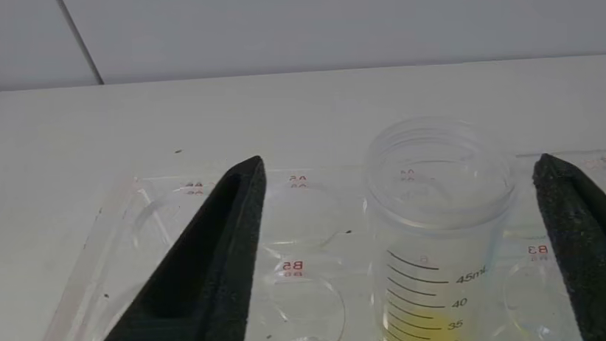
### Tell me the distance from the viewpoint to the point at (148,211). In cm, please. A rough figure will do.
27 cm

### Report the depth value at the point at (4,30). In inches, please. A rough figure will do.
14 in

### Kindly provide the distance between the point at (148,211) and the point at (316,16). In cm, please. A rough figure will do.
17 cm

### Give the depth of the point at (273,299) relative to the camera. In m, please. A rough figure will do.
0.22 m

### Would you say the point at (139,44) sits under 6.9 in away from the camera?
no

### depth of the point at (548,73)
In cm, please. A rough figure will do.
32 cm

